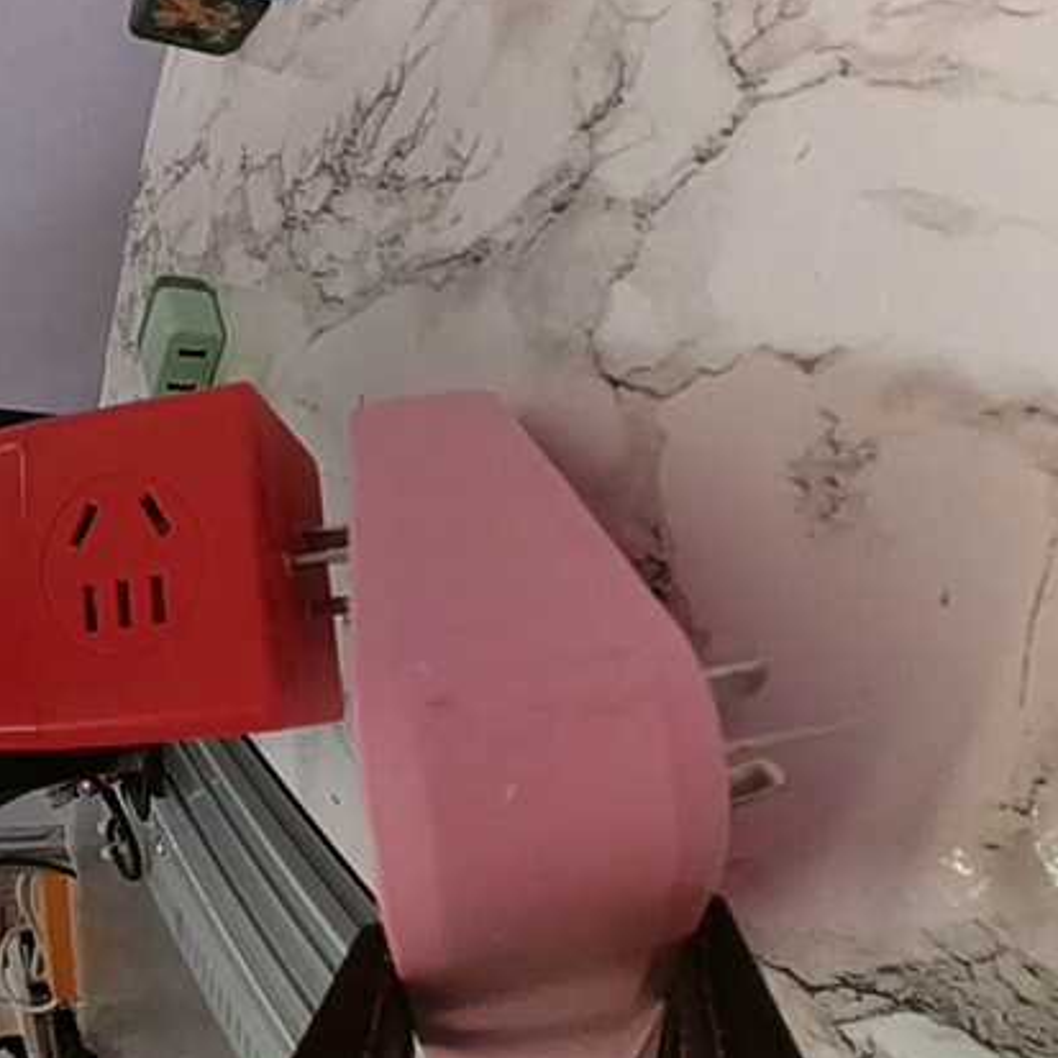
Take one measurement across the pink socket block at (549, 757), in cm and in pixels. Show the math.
True span: about 3.0 cm
Endpoints: (365, 783), (718, 734)
Apparent span = sqrt((718 - 365)^2 + (783 - 734)^2) = 356 px
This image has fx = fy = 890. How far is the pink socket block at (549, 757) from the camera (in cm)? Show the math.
Depth = focal length * true span / apparent span = 890 * 3.0 / 356 = 7.5 cm
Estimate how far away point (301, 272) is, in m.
0.29
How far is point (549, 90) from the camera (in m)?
0.19
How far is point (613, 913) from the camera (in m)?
0.07
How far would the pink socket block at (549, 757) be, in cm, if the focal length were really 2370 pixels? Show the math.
Depth = focal length * true span / apparent span = 2370 * 3.0 / 356 = 20.0 cm
